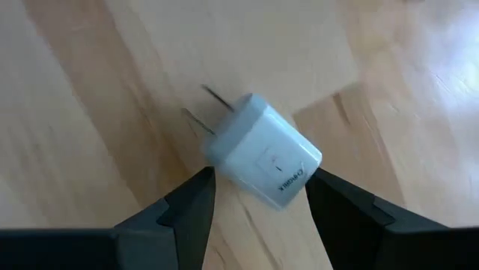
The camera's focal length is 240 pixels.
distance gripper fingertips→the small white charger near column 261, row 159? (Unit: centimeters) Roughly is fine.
2
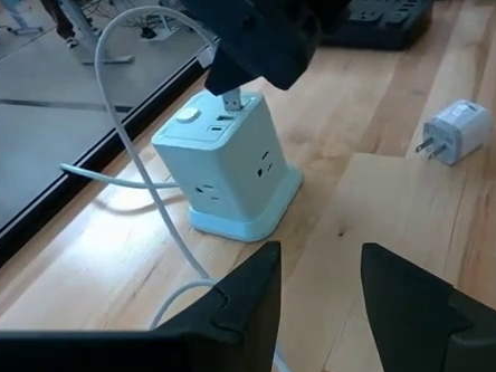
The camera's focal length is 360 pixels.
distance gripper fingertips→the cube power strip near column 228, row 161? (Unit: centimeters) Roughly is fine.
15
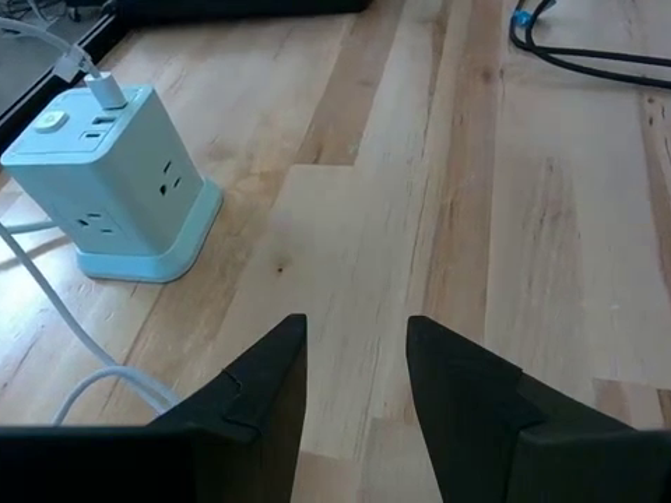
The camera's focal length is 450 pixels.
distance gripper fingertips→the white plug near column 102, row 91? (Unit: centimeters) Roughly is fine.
20
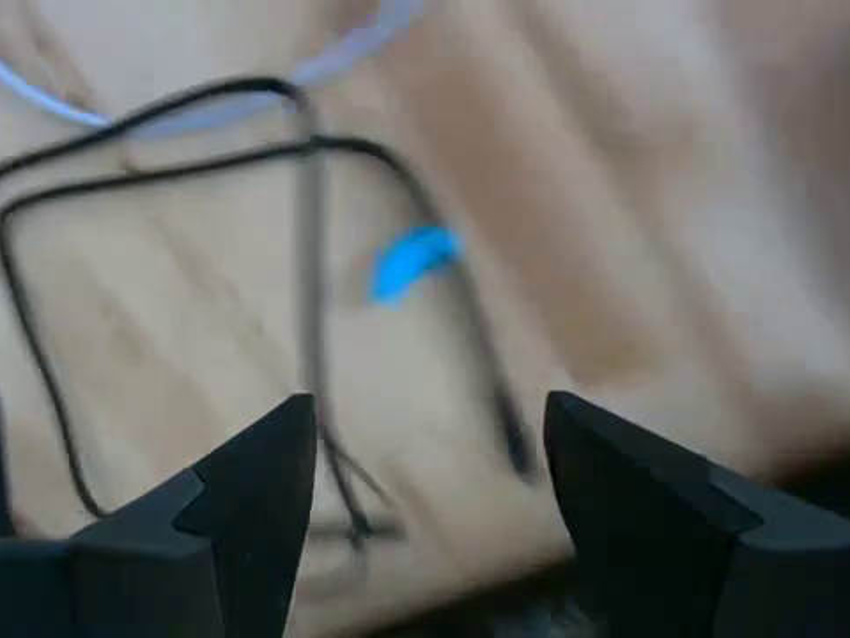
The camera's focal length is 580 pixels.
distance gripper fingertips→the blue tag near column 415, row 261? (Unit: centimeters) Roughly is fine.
10
